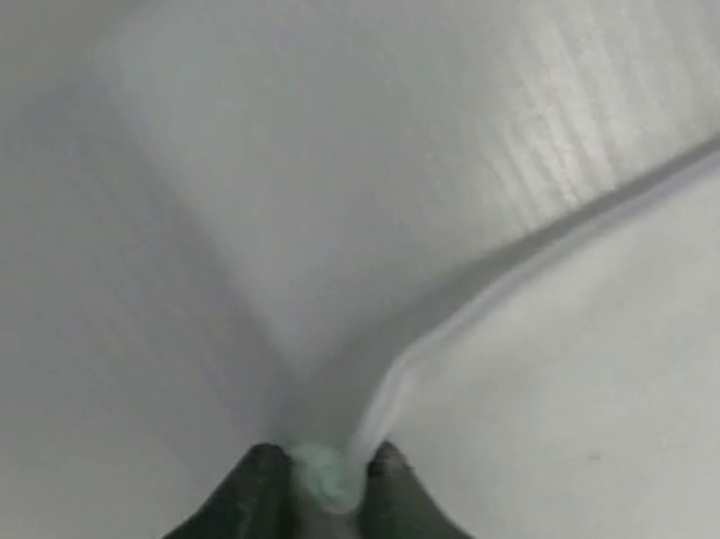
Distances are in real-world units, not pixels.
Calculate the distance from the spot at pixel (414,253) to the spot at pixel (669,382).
I'd say 0.046 m.

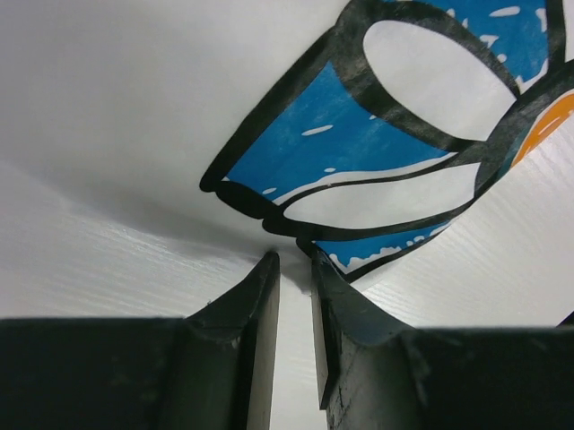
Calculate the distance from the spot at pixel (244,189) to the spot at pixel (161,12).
I'd say 0.058 m.

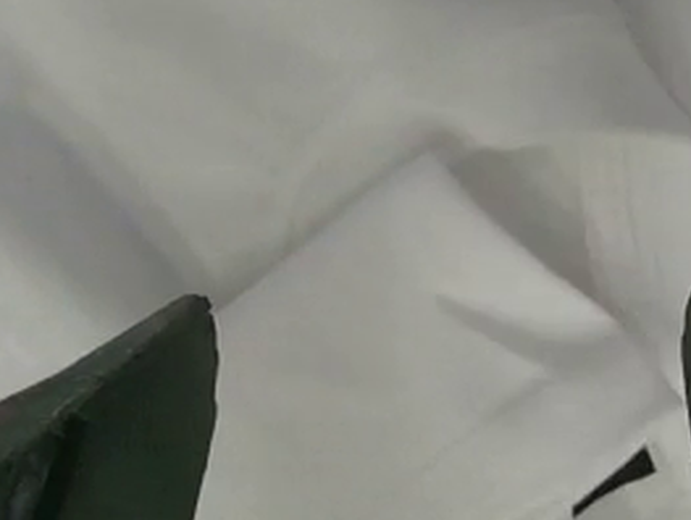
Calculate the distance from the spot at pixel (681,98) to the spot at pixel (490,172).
I'd say 0.046 m.

